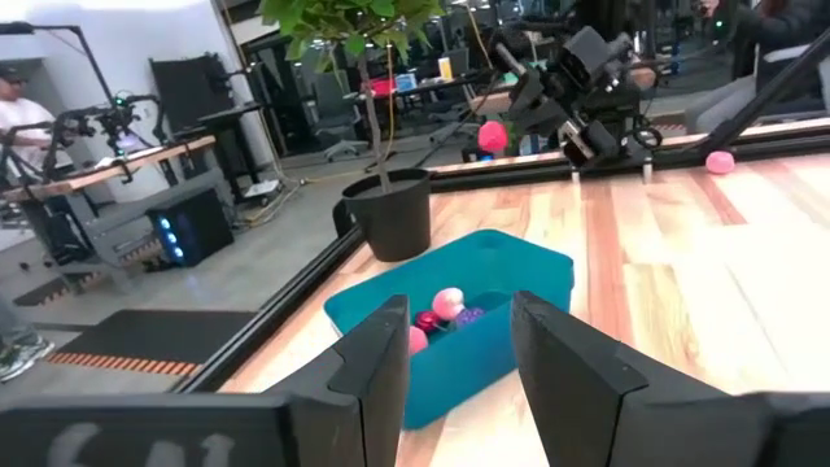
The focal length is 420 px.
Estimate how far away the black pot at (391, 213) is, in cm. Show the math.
Actual size ≈ 9.5 cm
Edge pixels: (359, 224), (428, 208)
Size in the image = √((428 - 359)² + (224 - 208)²) = 71 px
Depth = focal length · actual size / size in the image = 420 · 9.5 / 71 = 56.2 cm
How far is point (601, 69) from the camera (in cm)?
42.7
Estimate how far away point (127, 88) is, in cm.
374.5
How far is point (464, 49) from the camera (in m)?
4.420
